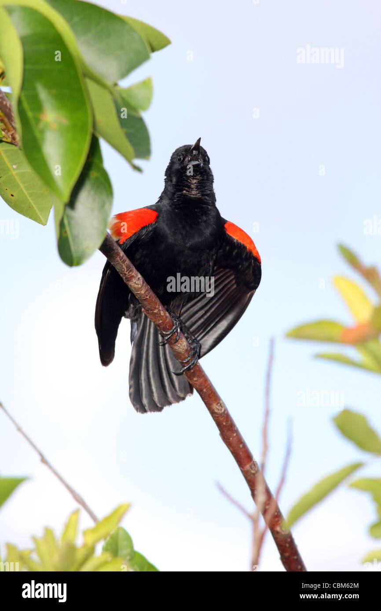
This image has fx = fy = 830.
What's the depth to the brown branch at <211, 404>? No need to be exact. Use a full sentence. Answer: The camera is separated from the brown branch at <211, 404> by 28 in.
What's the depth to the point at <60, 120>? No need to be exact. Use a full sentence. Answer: The camera is separated from the point at <60, 120> by 18 in.
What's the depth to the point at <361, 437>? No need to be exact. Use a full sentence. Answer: The camera is separated from the point at <361, 437> by 17 in.
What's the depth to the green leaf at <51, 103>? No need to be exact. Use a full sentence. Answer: The camera is separated from the green leaf at <51, 103> by 18 in.
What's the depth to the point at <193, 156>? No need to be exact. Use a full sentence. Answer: The camera is separated from the point at <193, 156> by 38 in.
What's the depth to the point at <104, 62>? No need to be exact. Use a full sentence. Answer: The camera is separated from the point at <104, 62> by 19 in.
